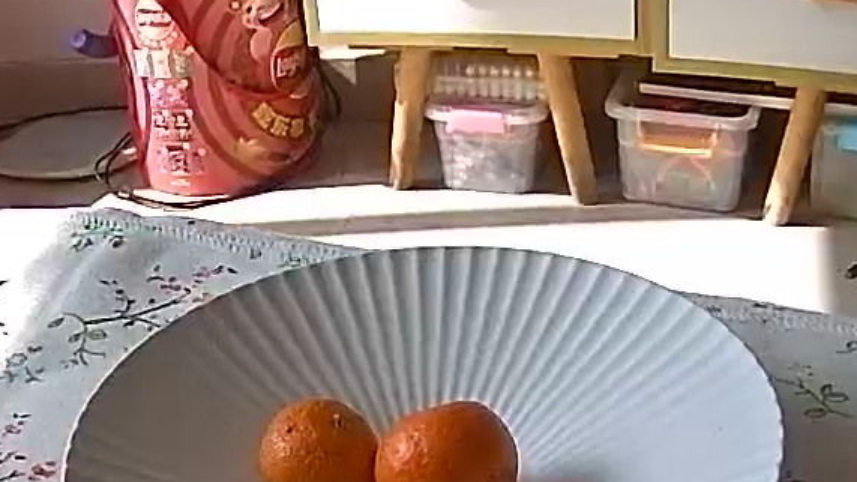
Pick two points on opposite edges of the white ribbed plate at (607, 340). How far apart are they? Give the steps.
Real span ≈ 20.2 cm
Edge pixels: (61, 481), (783, 452)
Span in the image = √((783 - 61)² + (481 - 452)²) = 723 px
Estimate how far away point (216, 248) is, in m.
0.49
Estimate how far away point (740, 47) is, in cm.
106.7
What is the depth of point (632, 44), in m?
1.11
